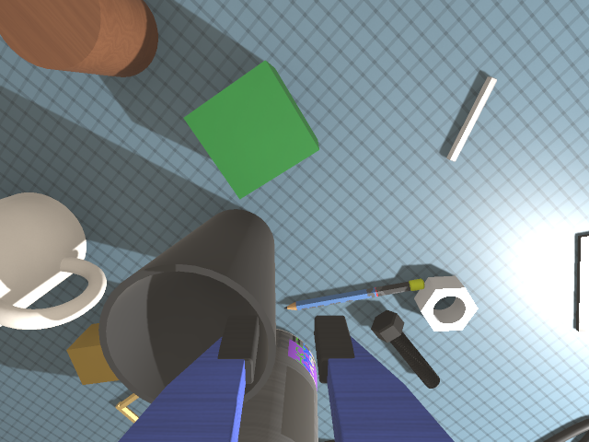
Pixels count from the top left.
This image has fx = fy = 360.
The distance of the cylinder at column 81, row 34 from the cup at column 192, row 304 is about 14 centimetres.
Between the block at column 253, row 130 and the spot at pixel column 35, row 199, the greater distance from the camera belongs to the spot at pixel column 35, row 199.
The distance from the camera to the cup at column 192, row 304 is 21 centimetres.
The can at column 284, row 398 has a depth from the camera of 21 centimetres.
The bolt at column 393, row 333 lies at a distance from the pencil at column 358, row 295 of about 3 centimetres.
